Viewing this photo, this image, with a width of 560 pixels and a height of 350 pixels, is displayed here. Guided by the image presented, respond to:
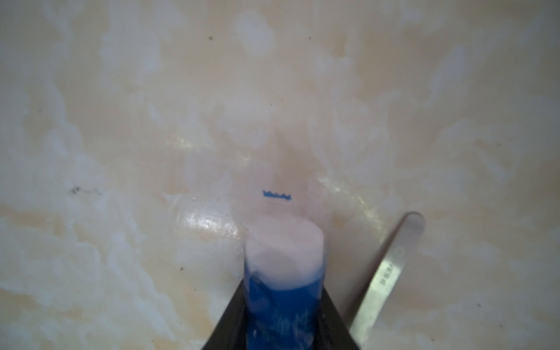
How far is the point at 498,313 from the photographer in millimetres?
93

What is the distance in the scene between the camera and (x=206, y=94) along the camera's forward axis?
8.4cm

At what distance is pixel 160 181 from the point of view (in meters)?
0.09

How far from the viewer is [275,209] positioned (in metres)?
0.09

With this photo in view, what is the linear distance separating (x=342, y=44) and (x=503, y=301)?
5.18 inches

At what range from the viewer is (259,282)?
0.07 metres

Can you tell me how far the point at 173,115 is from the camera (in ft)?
0.28

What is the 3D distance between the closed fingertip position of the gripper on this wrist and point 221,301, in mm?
32

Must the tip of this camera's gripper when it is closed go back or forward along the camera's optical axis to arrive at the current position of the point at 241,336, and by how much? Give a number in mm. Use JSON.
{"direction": "back", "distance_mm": 27}

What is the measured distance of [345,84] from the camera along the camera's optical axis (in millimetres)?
79

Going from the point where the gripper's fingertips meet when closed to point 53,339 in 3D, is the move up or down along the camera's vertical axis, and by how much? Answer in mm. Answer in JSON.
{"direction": "down", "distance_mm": 42}

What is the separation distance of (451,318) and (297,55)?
0.444 feet

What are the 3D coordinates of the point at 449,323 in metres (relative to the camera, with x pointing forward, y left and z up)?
(0.096, -0.084, -0.068)

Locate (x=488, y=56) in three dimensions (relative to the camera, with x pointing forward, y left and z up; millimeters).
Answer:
(73, -79, 42)

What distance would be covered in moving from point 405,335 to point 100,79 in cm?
18.4

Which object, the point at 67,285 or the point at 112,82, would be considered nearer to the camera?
the point at 112,82

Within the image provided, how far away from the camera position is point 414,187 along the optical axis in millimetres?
85

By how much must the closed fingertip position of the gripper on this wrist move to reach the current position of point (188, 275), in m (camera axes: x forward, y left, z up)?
(0.008, 0.046, 0.002)

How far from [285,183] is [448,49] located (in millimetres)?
79

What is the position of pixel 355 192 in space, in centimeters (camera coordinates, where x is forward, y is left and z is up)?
(8.7, -3.4, -0.7)

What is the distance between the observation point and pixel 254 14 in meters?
0.08

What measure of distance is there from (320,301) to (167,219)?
78 millimetres

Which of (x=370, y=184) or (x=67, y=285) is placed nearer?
(x=370, y=184)

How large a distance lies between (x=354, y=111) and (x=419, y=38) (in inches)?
1.30
